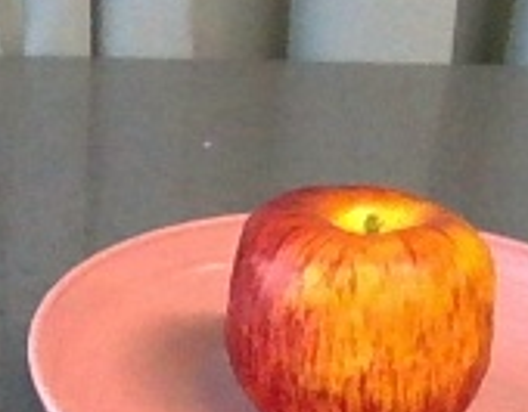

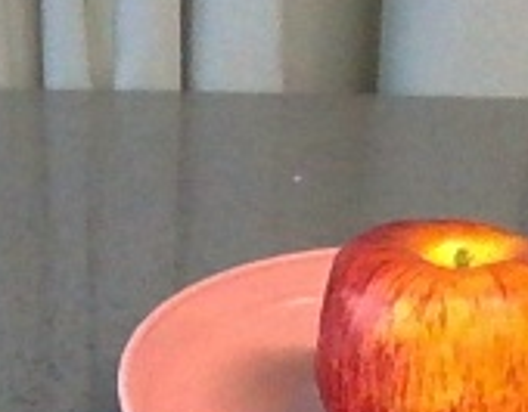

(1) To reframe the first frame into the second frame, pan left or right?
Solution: Left.
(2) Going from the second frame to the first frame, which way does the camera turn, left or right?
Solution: Right.
